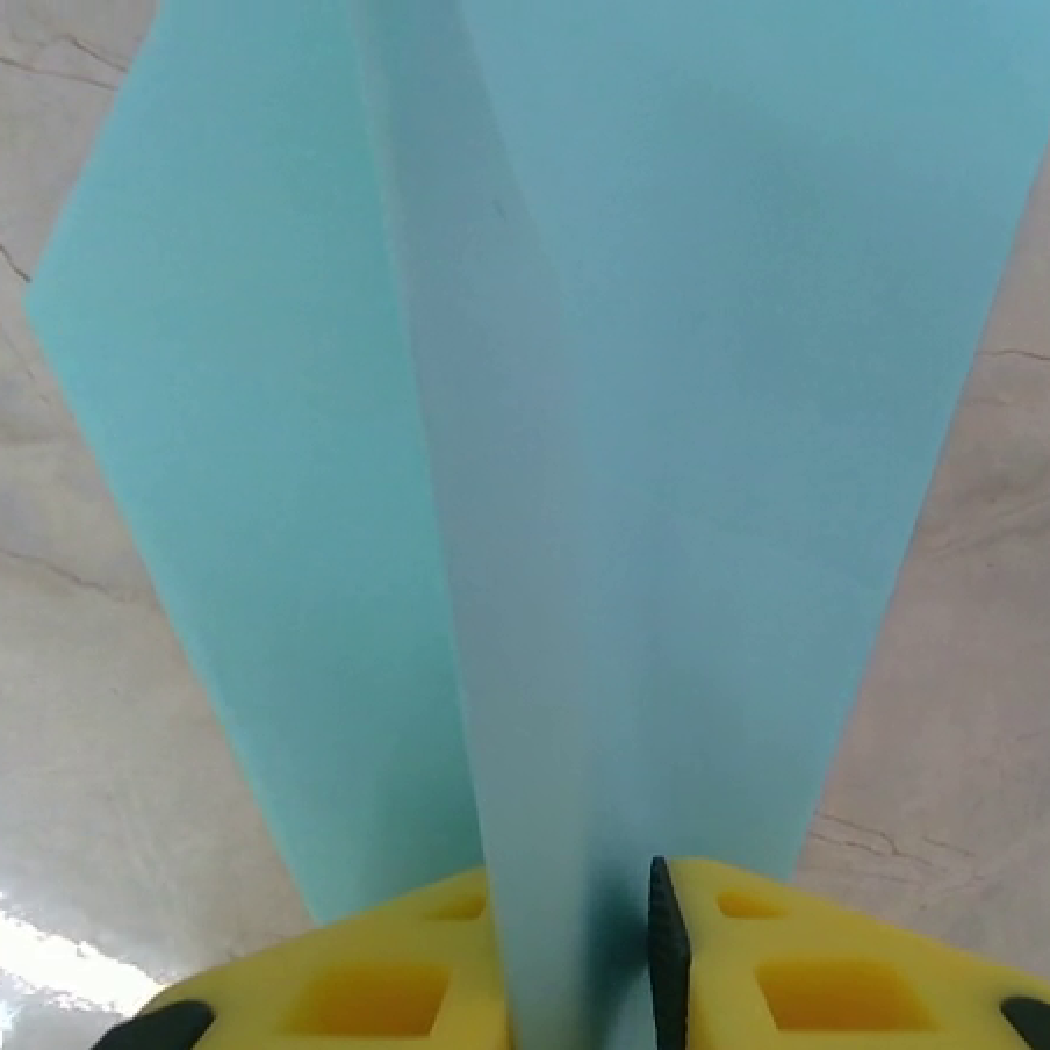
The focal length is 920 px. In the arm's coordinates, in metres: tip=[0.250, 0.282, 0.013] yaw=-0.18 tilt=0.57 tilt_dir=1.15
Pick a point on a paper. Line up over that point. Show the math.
Paper: pixel (644, 349)
Spot straight below the gripper: (600, 905)
Gap right in the picture ≈ 0.006 m
Gap up in the picture ≈ 0.058 m
Picture right, in the arm's axes = (cos(yaw), sin(yaw)) = (cos(-0.18), sin(-0.18)) = (0.984, -0.179)
Picture up, in the arm's axes = (-sin(yaw), cos(yaw)) = (0.179, 0.984)
Move = gap right × picture right + gap up × picture up = 0.006 × (0.984, -0.179) + 0.058 × (0.179, 0.984) = (0.016, 0.056) m
Goal = tip + move = (0.250, 0.282) + (0.016, 0.056) = (0.266, 0.338) m
Distance to move = √(0.016² + 0.056²) = 0.058 m
Lined up before moving (within 0.02 m)? 0.058 ≥ 0.02, so no
